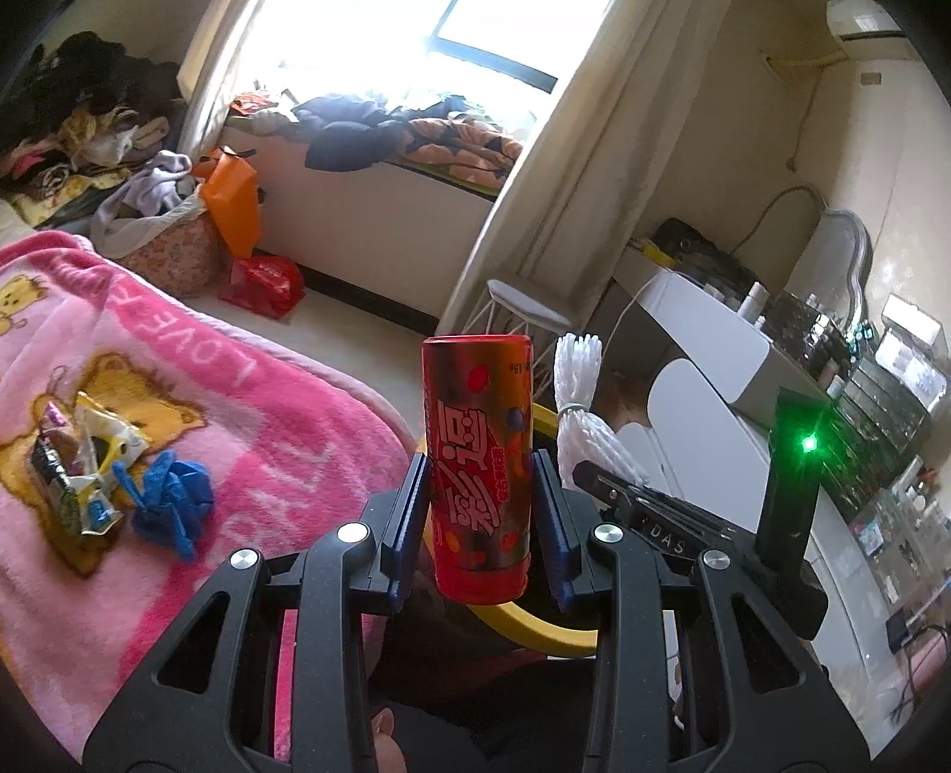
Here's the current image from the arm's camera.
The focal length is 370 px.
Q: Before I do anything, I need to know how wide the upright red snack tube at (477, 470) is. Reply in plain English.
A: That'd be about 31 mm.
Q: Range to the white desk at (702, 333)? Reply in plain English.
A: It's 670 mm away.
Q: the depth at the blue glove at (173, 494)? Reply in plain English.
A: Roughly 160 mm.
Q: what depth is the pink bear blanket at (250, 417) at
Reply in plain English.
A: Approximately 274 mm.
